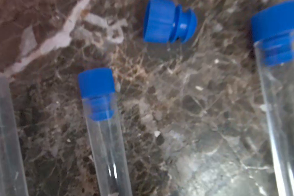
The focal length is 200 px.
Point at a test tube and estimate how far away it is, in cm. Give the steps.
Position in the image: (115, 189)
Endpoints: (100, 194), (131, 188)
Size in pixels = sqrt((131 - 100)^2 + (194 - 188)^2) = 32 px
True size: about 1.6 cm
Depth = focal length * true size / size in pixels = 200 * 1.6 / 32 = 10.0 cm
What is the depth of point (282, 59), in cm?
7.9
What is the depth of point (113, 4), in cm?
9.2
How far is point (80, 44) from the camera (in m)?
0.096
